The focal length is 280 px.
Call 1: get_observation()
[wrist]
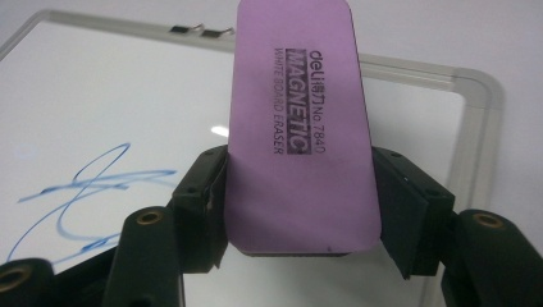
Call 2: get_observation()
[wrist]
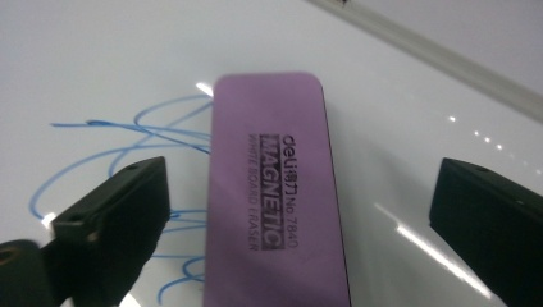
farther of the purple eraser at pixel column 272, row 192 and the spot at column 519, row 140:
The spot at column 519, row 140
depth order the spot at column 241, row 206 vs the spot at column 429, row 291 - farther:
The spot at column 429, row 291
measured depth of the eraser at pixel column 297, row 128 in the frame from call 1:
9.7 cm
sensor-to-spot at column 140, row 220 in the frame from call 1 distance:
6.7 cm
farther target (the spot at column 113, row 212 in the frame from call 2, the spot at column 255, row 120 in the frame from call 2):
The spot at column 255, row 120 in the frame from call 2
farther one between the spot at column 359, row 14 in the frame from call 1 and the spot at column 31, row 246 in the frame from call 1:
The spot at column 359, row 14 in the frame from call 1
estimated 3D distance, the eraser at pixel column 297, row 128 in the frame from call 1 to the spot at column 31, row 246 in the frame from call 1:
19.9 cm
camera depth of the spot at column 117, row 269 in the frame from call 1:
5.2 cm
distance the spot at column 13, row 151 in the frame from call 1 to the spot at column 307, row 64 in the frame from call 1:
25.5 cm
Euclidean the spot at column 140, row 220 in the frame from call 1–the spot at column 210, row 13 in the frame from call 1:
24.3 cm
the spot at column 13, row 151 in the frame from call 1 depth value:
22.6 cm
